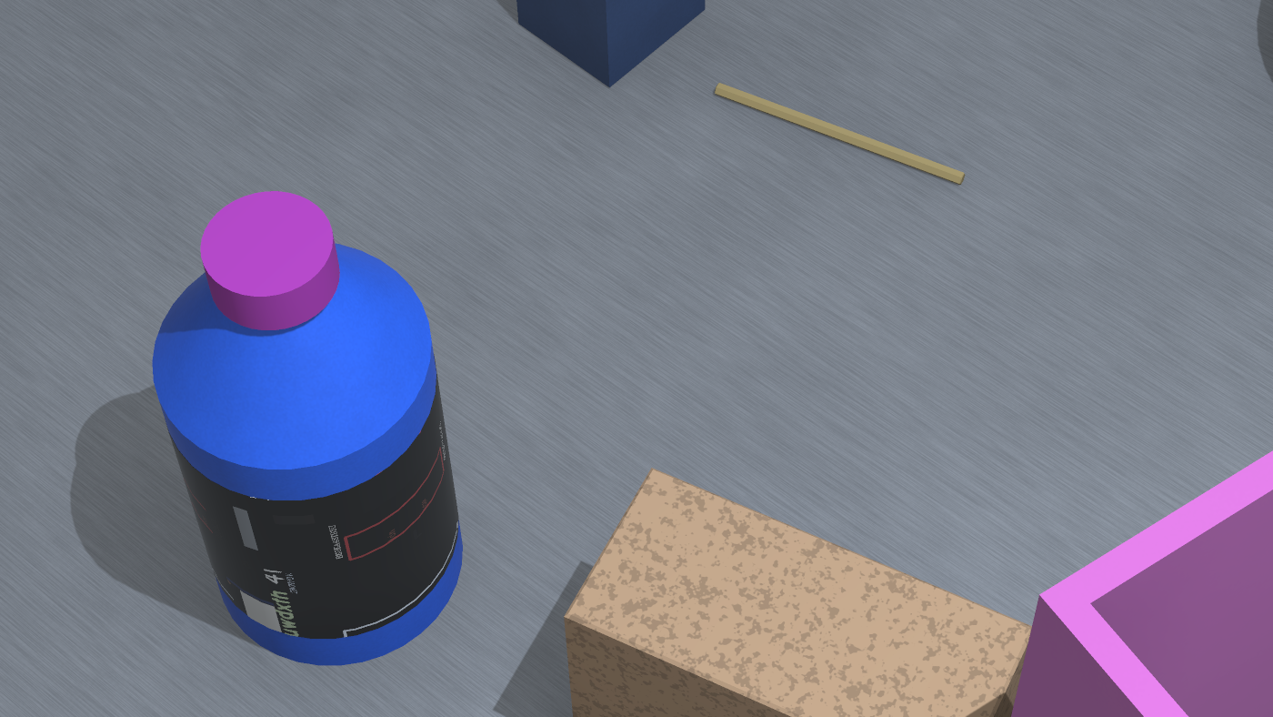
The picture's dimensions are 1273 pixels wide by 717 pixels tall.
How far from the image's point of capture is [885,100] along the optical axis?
30.11 inches

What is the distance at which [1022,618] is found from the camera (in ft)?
2.169

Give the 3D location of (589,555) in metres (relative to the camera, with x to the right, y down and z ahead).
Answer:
(-0.013, 0.054, 0.675)

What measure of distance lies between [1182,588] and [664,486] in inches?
5.83

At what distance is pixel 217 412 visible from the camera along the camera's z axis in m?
0.576

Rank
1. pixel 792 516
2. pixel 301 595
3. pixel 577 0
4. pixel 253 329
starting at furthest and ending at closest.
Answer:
pixel 577 0 > pixel 792 516 > pixel 301 595 > pixel 253 329

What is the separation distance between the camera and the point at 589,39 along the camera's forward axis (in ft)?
2.489

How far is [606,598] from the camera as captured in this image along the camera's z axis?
1.916ft

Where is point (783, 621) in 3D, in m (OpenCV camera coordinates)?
(0.034, 0.061, 0.580)

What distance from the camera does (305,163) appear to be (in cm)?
75.5

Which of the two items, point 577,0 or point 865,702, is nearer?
point 865,702

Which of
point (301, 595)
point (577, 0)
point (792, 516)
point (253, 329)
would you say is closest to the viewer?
point (253, 329)

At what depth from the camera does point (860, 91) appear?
2.517 feet

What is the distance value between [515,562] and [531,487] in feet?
0.080

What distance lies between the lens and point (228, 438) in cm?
57.7

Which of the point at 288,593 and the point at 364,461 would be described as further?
the point at 288,593

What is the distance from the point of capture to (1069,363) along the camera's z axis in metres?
0.708

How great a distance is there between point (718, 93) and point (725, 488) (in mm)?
141

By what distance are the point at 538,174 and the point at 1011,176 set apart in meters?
0.143

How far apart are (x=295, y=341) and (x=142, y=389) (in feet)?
0.509

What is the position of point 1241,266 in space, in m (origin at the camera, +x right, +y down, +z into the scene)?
(0.177, -0.027, 0.726)
